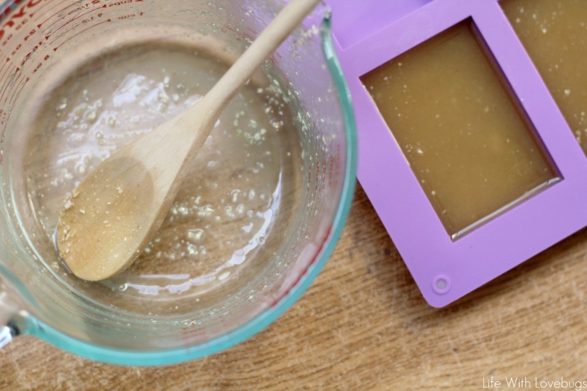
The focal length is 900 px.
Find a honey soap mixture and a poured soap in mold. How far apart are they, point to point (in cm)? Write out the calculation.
Honey soap mixture: at (212, 186), depth ≈ 37.8 cm
Poured soap in mold: at (459, 128), depth ≈ 38.2 cm
Difference in the image plane ≈ 10.8 cm
Depth difference = 38.2 - 37.8 = 0.4 cm
Straight-line distance = √(difference in the image plane² + depth difference²) = √(10.8² + 0.4²) = 10.8 cm
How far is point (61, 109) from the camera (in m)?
0.38
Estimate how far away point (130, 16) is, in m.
0.37
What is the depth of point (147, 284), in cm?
37.9
